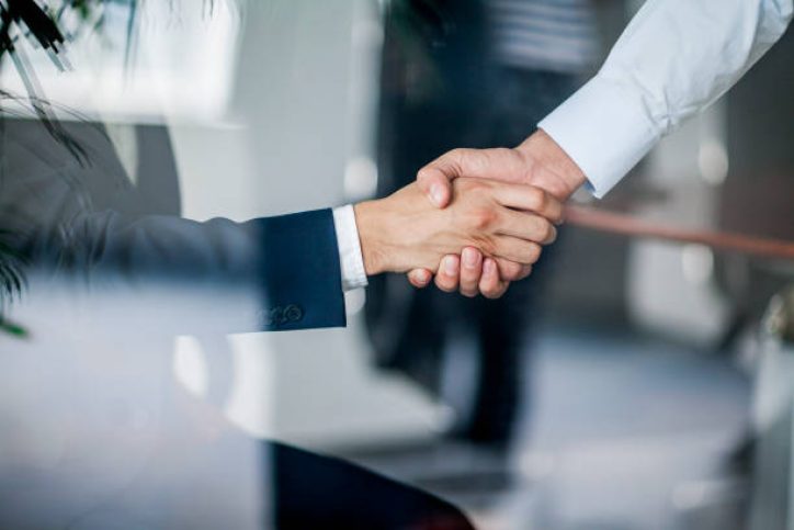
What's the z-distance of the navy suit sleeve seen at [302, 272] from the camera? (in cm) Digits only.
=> 133
